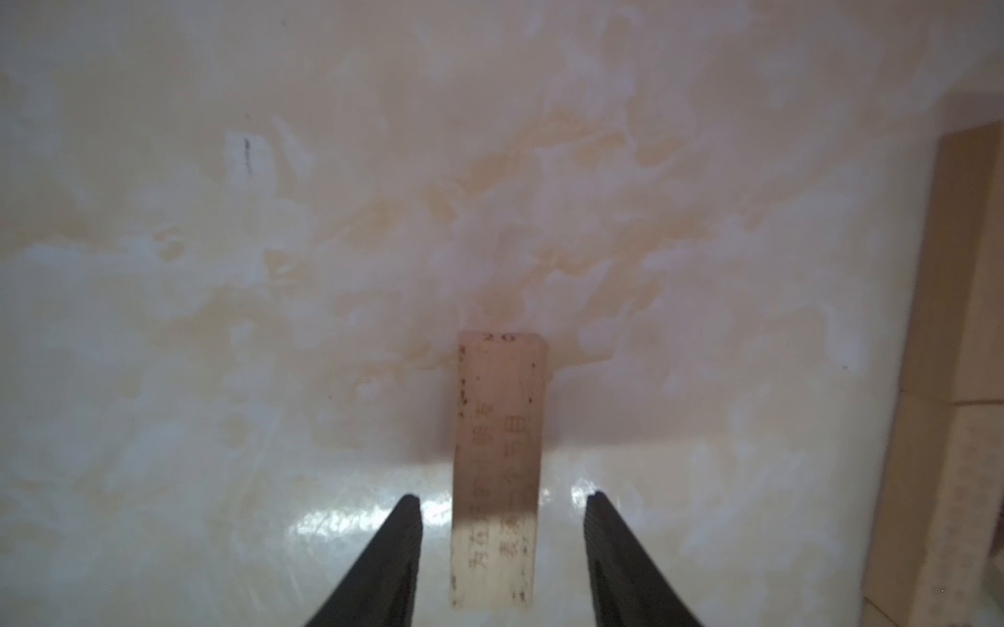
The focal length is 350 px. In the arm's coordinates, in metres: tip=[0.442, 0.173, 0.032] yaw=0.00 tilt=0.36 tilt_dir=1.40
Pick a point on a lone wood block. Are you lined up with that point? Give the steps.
Lone wood block: at (496, 412)
Where the gripper would land: (498, 504)
Gap right in the picture ≈ -0.001 m
Gap up in the picture ≈ 0.026 m
Picture right, in the arm's axes = (cos(yaw), sin(yaw)) = (cos(0.00), sin(0.00)) = (1.000, 0.000)
Picture up, in the arm's axes = (-sin(yaw), cos(yaw)) = (0.000, 1.000)
Move = gap right × picture right + gap up × picture up = -0.001 × (1.000, 0.000) + 0.026 × (0.000, 1.000) = (-0.001, 0.026) m
Target = tip + move = (0.442, 0.173) + (-0.001, 0.026) = (0.441, 0.199) m
Distance to move = √((-0.001)² + 0.026²) = 0.026 m
Lined up (within 0.02 m)? 0.026 ≥ 0.02, so no
